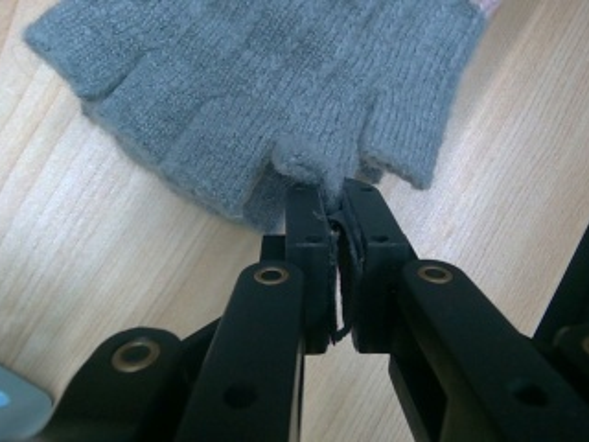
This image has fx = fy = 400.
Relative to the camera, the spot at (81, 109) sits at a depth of 0.158 m.
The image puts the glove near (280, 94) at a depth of 0.137 m.
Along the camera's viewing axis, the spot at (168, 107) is 0.136 m out.
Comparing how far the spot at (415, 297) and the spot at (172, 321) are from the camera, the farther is the spot at (172, 321).
